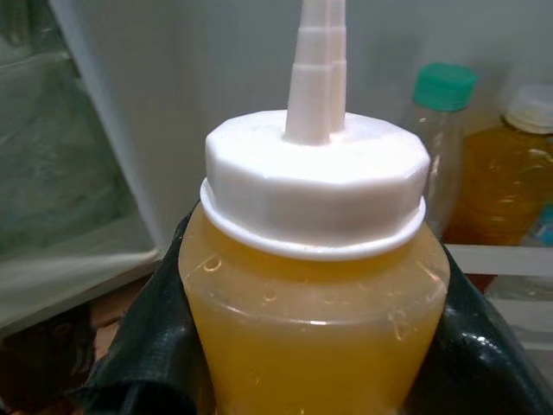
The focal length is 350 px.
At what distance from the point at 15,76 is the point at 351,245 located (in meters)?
0.371

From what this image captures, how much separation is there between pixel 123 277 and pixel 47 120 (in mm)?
185

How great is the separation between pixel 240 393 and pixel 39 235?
444 mm

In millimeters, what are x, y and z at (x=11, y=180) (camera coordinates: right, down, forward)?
(-280, -23, 364)

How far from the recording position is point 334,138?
0.204 ft

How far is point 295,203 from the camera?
0.053m

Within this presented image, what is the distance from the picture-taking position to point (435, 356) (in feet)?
0.195

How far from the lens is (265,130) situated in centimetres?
6.5

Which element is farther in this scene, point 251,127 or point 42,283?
point 42,283

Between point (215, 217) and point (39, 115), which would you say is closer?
point (215, 217)

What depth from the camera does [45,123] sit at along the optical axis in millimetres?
345

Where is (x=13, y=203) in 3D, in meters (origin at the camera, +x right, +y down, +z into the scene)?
(-0.290, 0.001, 0.380)

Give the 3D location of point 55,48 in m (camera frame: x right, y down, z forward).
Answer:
(-0.197, -0.137, 0.307)

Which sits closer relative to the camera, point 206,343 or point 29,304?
point 206,343

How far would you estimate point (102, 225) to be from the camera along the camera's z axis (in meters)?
0.425

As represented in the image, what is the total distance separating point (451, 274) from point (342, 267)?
0.082 ft

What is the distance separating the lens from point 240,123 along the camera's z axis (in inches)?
2.80

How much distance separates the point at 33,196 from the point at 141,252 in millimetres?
134

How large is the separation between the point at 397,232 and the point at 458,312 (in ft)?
0.056

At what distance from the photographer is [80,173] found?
0.396 meters

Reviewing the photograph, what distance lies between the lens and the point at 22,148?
0.350m
